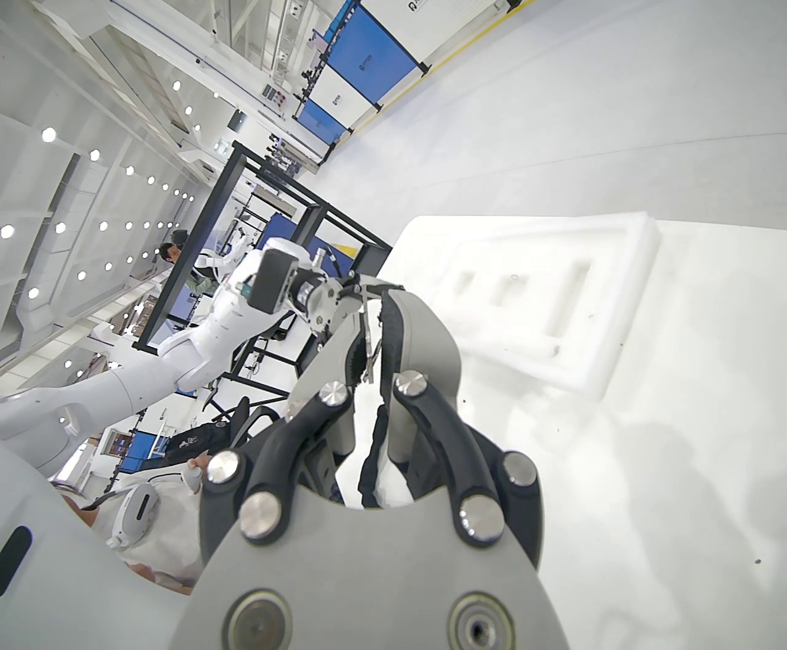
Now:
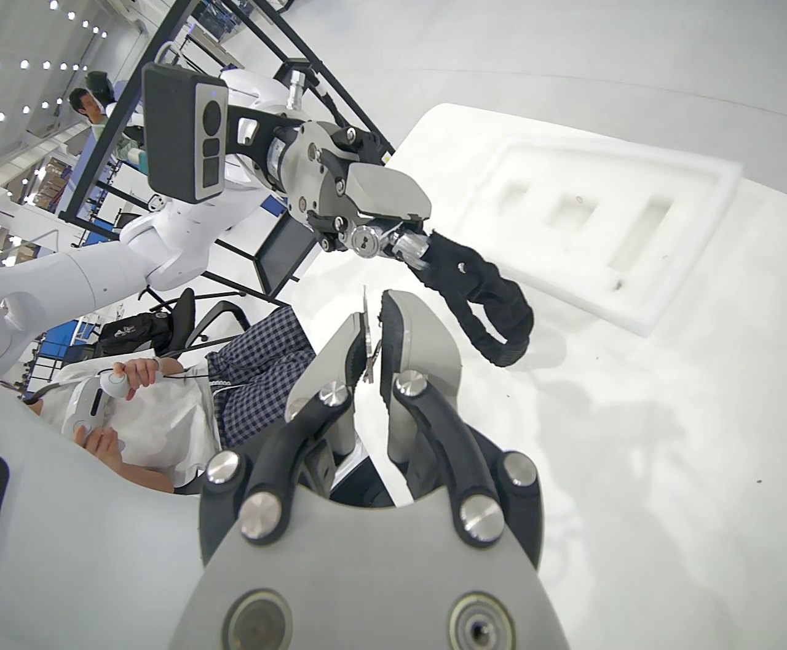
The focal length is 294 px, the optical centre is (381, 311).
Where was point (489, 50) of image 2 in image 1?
[481, 157]
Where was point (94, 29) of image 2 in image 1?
[184, 195]
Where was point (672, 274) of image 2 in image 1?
[599, 332]
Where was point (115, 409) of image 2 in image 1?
[158, 515]
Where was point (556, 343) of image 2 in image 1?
[518, 418]
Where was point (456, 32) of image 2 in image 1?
[453, 151]
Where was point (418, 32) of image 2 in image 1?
[423, 157]
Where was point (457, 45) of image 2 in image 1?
[455, 160]
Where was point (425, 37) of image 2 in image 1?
[429, 160]
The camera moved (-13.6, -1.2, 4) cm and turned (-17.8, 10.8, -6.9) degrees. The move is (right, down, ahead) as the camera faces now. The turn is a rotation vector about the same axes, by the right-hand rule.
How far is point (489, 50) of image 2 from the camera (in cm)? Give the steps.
Match in image 1: (481, 157)
Lens distortion: too large to triangulate
Depth ~ 150.7 cm
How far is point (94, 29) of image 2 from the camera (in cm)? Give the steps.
Match in image 1: (184, 195)
Lens distortion: too large to triangulate
Depth ~ 378.4 cm
